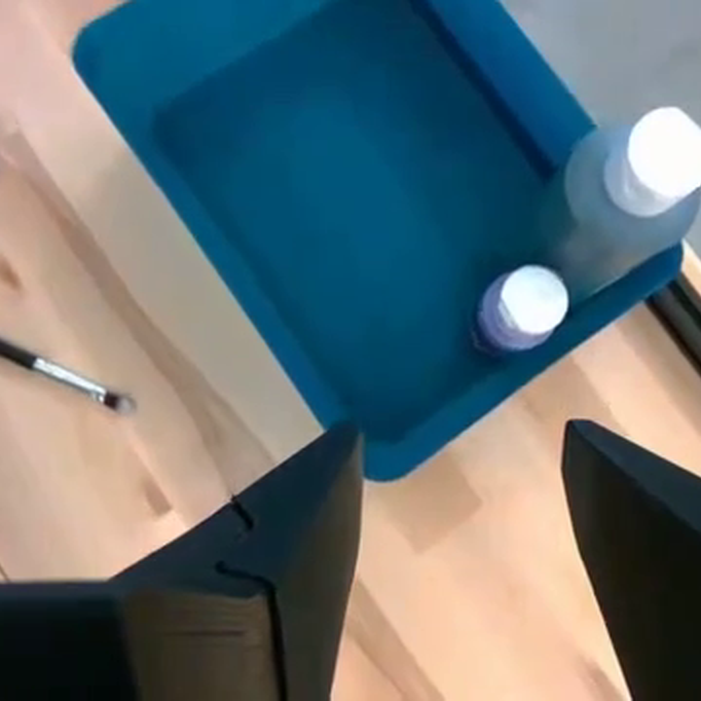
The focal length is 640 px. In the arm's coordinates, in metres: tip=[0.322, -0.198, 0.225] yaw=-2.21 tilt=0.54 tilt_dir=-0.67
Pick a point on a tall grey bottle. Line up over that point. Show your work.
Tall grey bottle: pixel (626, 195)
Spot straight below the gripper: (434, 457)
Gap right in the picture: about 0.057 m
Gap up in the picture: about 0.084 m
Picture right, in the arm's axes = (cos(yaw), sin(yaw)) = (cos(-2.21), sin(-2.21)) = (-0.597, -0.803)
Picture up, in the arm's axes = (-sin(yaw), cos(yaw)) = (0.803, -0.597)
Move = gap right * picture right + gap up * picture up = 0.057 * (-0.597, -0.803) + 0.084 * (0.803, -0.597) = (0.033, -0.096) m
Target = tip + move = (0.322, -0.198) + (0.033, -0.096) = (0.355, -0.294) m
Length of the move = sqrt(0.033^2 + (-0.096)^2) = 0.102 m
Already lined up (within 0.02 m)? 0.102 >= 0.02, so no
